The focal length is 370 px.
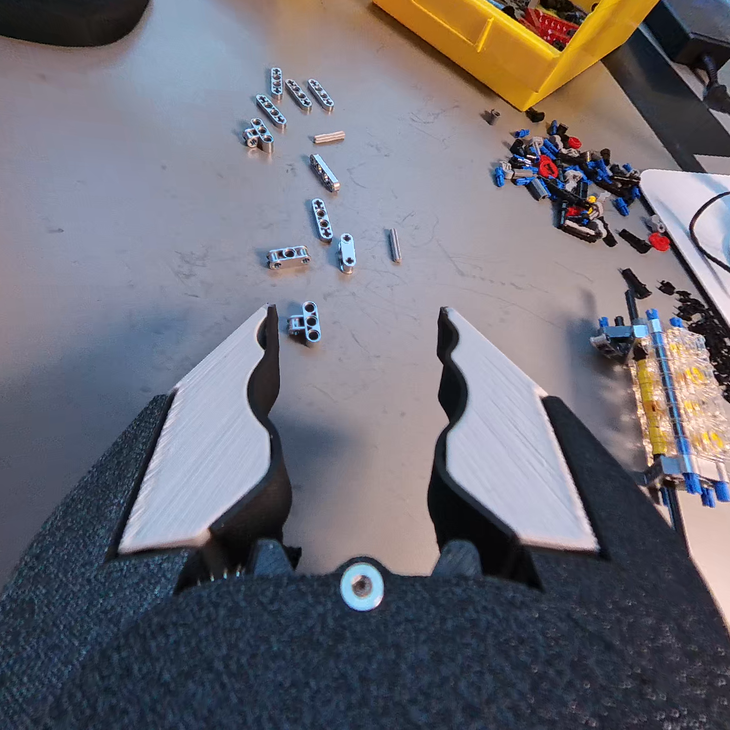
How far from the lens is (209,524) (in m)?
0.064

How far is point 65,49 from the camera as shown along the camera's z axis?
23.1cm

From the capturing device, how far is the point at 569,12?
0.422 meters

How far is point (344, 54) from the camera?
29.8 cm

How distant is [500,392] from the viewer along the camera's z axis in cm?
9.4

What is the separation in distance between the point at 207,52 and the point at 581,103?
338mm

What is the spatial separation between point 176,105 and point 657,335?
12.56 inches

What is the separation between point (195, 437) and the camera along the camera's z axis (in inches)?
3.16

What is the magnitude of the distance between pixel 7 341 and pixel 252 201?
136mm

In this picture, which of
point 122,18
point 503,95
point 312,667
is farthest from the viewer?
point 503,95

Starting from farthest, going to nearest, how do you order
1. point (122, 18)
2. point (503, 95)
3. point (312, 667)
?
point (503, 95)
point (122, 18)
point (312, 667)

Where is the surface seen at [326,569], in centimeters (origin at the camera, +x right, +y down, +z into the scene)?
(-1.5, 8.1, 15.2)

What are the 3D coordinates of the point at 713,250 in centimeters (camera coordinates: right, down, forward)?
(27.5, -9.1, 29.2)

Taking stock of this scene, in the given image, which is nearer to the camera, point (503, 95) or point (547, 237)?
point (547, 237)

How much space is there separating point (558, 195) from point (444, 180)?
0.293 ft

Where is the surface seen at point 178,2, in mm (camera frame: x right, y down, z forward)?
(-146, -283, 277)

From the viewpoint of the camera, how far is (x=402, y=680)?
0.045 meters

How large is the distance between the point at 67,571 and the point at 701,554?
259mm

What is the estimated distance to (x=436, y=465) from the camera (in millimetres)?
79

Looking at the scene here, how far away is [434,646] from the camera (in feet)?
0.156

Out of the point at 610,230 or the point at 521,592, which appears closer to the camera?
the point at 521,592

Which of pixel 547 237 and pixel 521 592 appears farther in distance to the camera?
pixel 547 237

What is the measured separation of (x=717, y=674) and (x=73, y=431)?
19.2cm
